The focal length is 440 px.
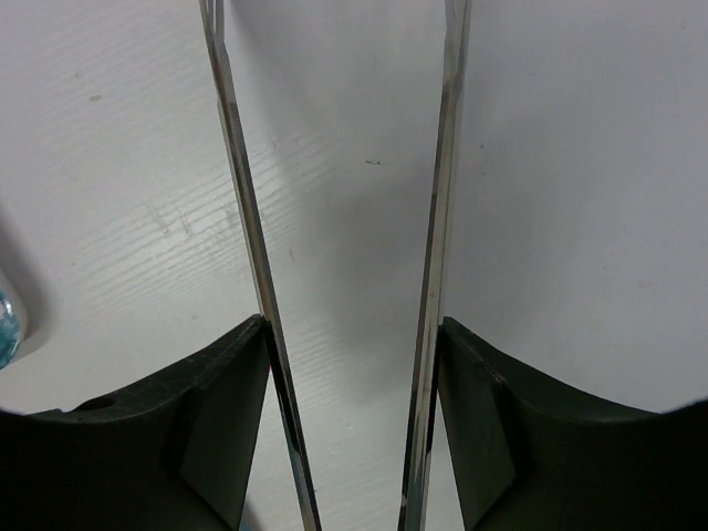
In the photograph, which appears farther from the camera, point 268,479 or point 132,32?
point 268,479

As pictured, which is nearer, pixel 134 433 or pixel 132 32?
pixel 134 433

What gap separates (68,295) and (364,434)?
0.155 meters

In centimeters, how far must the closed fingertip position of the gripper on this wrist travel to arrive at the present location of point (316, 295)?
5.4

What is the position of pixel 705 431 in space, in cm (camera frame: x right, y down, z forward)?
(3.0, 1.4, 3.7)

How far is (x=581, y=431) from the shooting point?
5.0 cm

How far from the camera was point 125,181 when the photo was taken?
0.189 meters

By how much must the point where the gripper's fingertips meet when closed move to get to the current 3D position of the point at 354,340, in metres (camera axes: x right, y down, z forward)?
(0.002, 0.015, 0.057)

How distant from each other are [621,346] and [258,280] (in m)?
0.176

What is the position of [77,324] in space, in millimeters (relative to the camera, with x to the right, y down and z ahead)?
(-128, 29, 202)

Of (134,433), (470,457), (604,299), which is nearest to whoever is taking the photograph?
(134,433)

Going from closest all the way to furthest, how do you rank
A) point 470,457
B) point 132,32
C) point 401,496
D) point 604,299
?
point 470,457
point 132,32
point 604,299
point 401,496

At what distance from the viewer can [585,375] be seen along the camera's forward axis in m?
0.212

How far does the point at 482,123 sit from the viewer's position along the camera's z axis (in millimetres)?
186

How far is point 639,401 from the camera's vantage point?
0.707 feet

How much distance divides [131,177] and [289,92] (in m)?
0.078

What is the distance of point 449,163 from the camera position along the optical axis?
0.189 m

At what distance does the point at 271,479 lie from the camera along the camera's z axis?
0.221 m

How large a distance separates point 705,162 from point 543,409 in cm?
18.9

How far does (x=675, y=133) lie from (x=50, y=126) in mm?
269

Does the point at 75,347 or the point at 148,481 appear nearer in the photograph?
the point at 148,481

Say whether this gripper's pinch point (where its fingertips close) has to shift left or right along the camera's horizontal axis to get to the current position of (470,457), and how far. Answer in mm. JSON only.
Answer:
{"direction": "right", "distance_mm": 28}

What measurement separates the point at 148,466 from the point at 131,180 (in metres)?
0.155

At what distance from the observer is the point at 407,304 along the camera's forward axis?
20.3 cm

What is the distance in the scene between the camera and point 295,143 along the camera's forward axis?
0.611 ft

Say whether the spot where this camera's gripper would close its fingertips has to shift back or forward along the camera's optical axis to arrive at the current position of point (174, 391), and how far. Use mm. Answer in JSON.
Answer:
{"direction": "back", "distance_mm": 67}

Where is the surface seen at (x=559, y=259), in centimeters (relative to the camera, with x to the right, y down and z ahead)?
(9.6, -0.2, 19.9)
